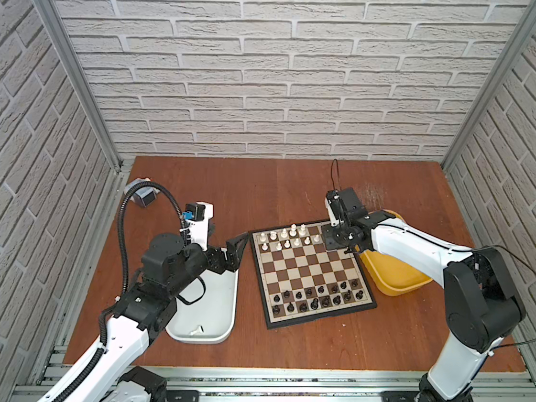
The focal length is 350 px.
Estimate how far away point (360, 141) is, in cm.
122.1
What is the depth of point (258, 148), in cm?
123.5
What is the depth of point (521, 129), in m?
0.93
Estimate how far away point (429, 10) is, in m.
0.89
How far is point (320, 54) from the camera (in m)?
0.98
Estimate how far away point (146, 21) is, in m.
0.90
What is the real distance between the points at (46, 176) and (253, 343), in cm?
66.6
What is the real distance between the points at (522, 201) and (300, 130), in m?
0.67
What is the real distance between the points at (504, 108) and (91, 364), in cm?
116.9
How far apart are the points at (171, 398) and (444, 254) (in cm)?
64.0
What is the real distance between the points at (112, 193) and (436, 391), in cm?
107.2
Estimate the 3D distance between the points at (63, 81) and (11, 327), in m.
0.64
